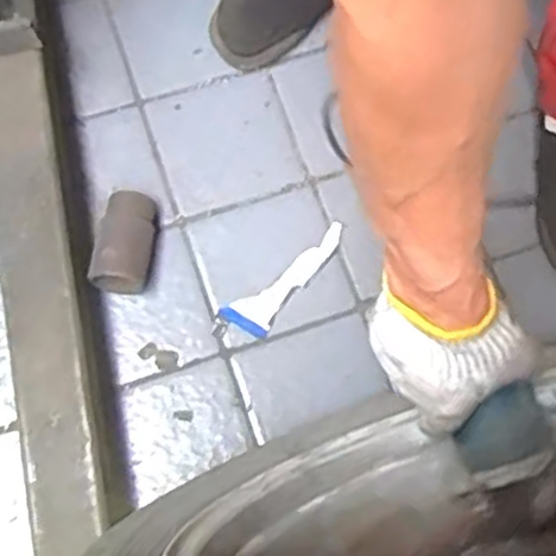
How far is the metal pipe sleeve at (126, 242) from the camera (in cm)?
82.8
